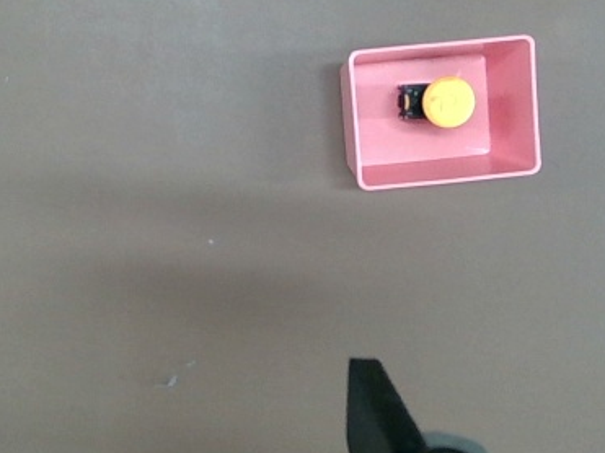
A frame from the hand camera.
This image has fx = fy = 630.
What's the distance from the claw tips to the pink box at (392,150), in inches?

17.2 inches

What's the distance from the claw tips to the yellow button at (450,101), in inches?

14.8 inches

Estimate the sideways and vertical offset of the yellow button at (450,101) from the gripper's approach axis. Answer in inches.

right by 7.7 inches, then up by 2.2 inches

